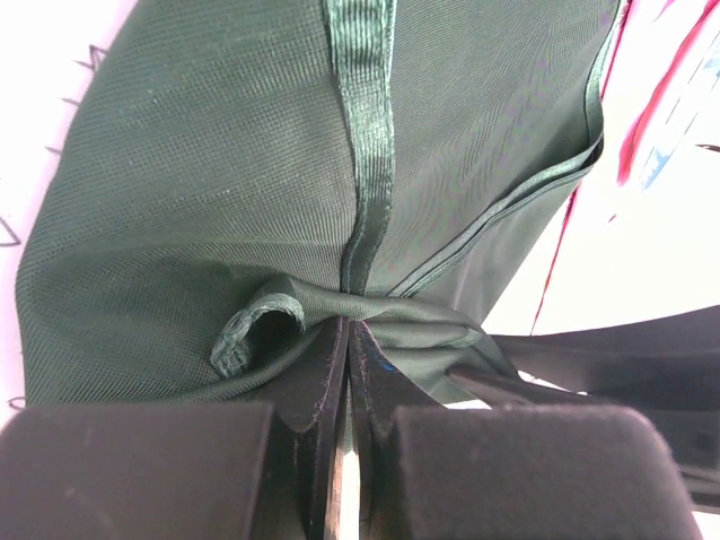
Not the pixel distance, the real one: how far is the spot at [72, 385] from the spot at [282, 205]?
5.7cm
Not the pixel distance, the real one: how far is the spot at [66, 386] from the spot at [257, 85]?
7.0cm
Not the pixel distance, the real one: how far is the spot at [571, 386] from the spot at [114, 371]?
22.4cm
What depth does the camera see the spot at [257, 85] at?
8.6cm
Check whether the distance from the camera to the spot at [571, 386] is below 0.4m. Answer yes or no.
Yes
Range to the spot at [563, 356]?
21.8cm
